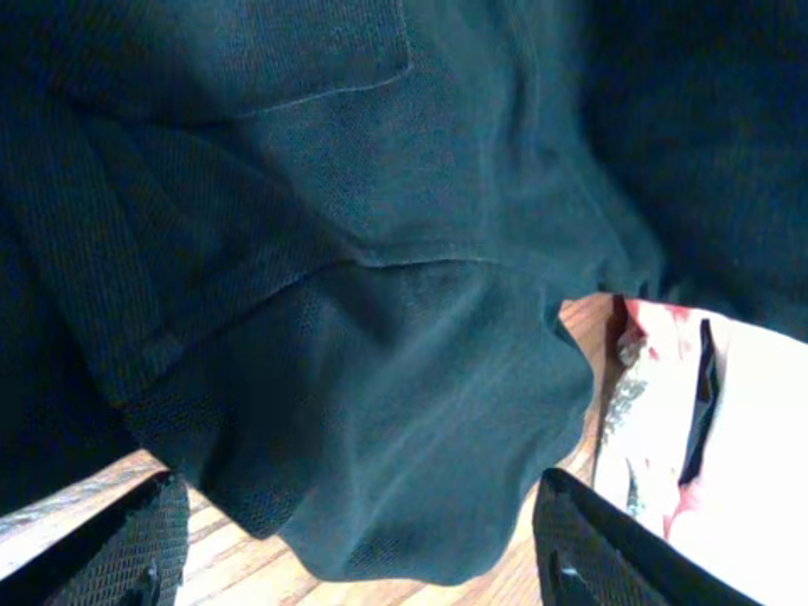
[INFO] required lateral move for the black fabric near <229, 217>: left
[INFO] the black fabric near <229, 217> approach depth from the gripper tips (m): 0.03
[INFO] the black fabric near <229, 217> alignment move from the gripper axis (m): 0.02 left, 0.04 up
